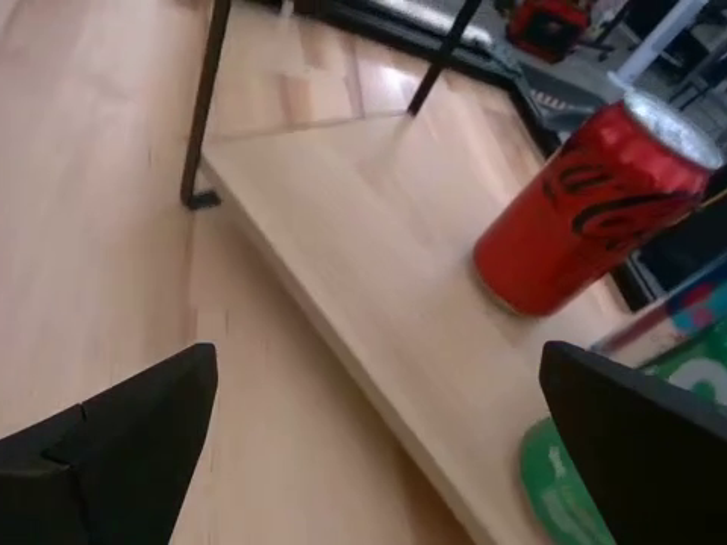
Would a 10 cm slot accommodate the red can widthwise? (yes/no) yes
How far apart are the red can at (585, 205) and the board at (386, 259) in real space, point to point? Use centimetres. around 10.6 cm
